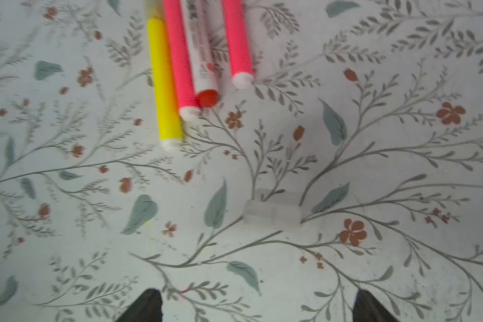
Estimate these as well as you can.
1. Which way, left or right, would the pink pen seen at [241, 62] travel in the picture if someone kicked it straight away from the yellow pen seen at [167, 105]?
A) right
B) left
A
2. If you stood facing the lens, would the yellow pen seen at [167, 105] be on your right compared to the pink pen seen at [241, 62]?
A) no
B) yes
B
